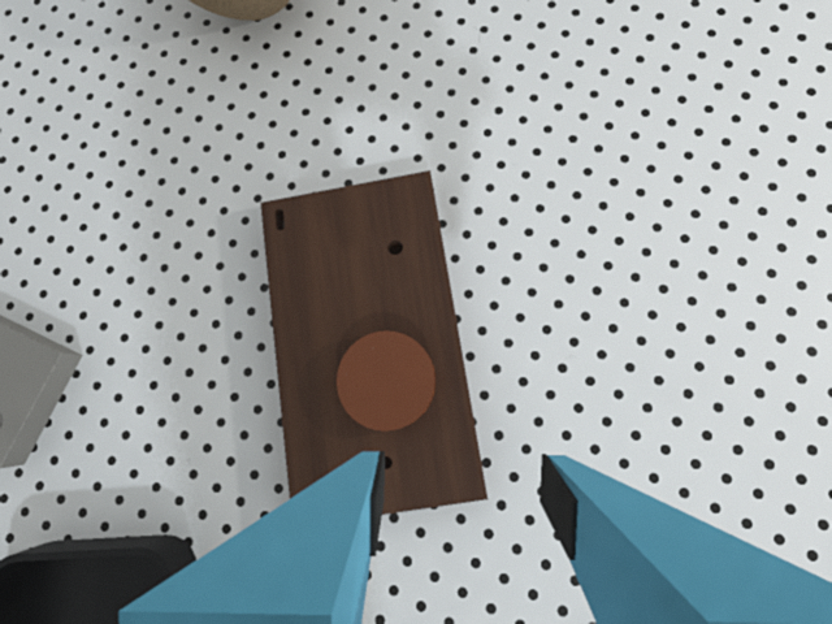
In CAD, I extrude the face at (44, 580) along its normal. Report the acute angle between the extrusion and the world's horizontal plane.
90 deg
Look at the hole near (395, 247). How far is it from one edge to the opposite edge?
0.8 centimeters
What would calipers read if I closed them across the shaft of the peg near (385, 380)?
4.7 centimeters
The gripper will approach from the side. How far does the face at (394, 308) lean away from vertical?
90 deg
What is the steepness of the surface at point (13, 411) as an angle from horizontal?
0 deg
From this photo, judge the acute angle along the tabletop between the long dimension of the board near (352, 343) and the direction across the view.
81 deg
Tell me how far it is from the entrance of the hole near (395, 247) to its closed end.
1.1 centimeters
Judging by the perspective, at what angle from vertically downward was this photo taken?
12 deg
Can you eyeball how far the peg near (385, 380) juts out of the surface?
0.9 centimeters
